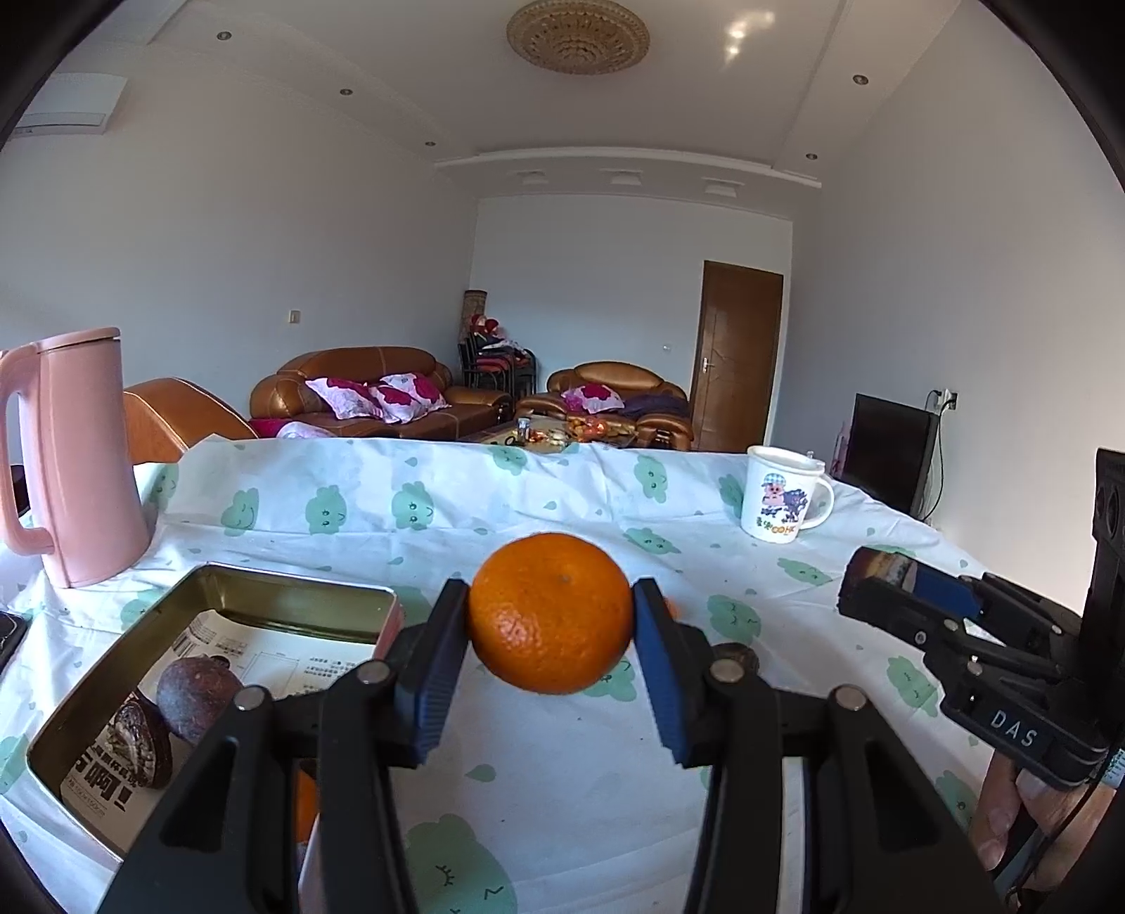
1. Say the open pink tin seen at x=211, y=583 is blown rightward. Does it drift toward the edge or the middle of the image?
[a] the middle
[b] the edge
[a] the middle
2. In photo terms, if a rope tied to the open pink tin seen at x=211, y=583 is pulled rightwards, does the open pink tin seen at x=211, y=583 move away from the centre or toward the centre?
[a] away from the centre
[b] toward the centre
[b] toward the centre
